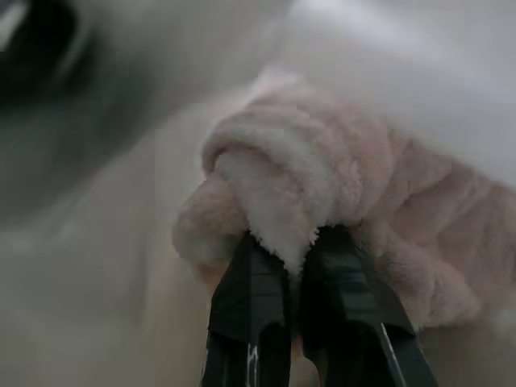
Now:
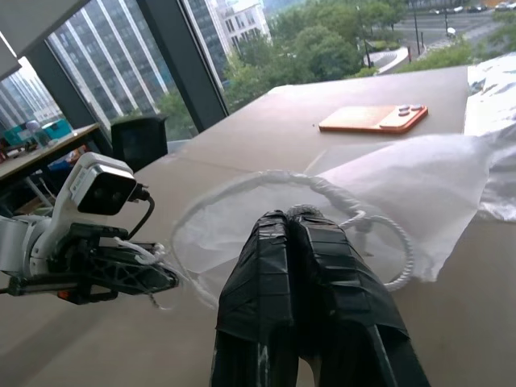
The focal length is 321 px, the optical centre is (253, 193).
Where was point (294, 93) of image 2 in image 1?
out of view
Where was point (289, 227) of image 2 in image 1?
on the gripper
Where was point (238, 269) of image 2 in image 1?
on the gripper
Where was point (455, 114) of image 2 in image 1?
out of view
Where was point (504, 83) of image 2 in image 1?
out of view
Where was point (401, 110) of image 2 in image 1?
out of view
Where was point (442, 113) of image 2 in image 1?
out of view
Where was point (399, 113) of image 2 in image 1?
out of view
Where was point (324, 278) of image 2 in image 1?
on the gripper
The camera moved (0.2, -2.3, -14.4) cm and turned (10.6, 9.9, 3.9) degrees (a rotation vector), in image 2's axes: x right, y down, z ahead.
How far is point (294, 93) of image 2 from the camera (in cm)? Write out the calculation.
In image 1: out of view, so can't triangulate
Estimated depth ~ 76.1 cm
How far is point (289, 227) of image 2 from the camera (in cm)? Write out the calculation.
In image 1: it moves with the camera, so can't triangulate
Estimated depth ~ 8.4 cm
